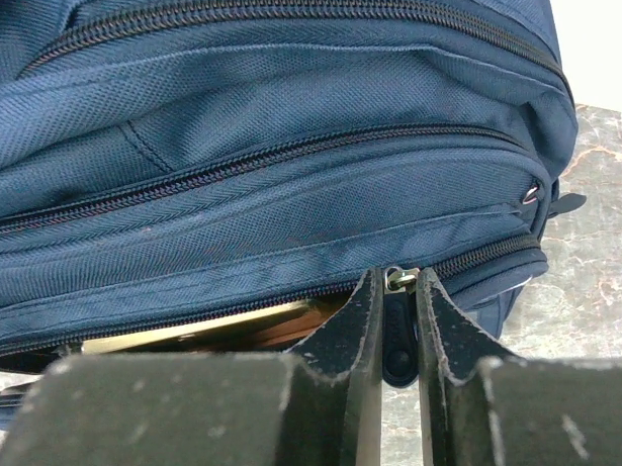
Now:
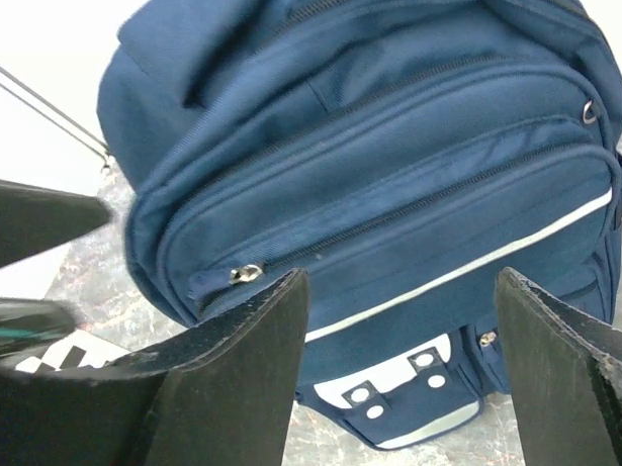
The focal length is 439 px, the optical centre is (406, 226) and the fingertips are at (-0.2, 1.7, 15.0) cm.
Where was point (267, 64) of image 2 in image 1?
[26, 106]
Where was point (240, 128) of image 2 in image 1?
out of view
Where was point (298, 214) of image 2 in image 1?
[114, 283]
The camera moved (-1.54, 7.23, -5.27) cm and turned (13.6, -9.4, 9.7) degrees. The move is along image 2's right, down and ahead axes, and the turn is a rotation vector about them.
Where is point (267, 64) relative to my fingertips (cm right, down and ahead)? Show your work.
Same point in image 1: (26, 106)
Lens distortion: small
Corrected for the turn = (26, 106) rotated by (-13.6, 9.4, -9.7) degrees = (138, 271)
Parallax in y = 271 - 64 = 207 px
Pixels from centre = 271 - 226 = 45 px
Depth = (focal length * move down - pixels from centre * move ahead) / parallax = (439 * 7.23 - 45 * (-5.27)) / 207 = (3173.97 - (-237.15)) / 207 = 3411.12 / 207 = 16.5 cm
Right of the camera = (x - centre x) * depth / focal length = (267 - 406) * 16.5 / 439 = -5.2 cm
Down from the camera = (y - centre y) * depth / focal length = (64 - 226) * 16.5 / 439 = -6.1 cm
Offset = (right, down, depth) - fingertips = (-5.2, -6.1, 16.5) - (-0.2, 1.7, 15.0) = (-5.0, -7.8, 1.5) cm
Is that point where the fingertips would close? no
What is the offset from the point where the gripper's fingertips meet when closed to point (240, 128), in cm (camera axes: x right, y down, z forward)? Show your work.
Same point in image 1: out of view, so can't triangulate
Depth ~ 17.8 cm
Right of the camera = (x - centre x) * depth / focal length = (240 - 406) * 17.8 / 439 = -6.7 cm
Down from the camera = (y - centre y) * depth / focal length = (128 - 226) * 17.8 / 439 = -4.0 cm
Offset = (right, down, depth) - fingertips = (-6.7, -4.0, 17.8) - (-0.2, 1.7, 15.0) = (-6.5, -5.7, 2.8) cm
Is that point where the fingertips would close? no
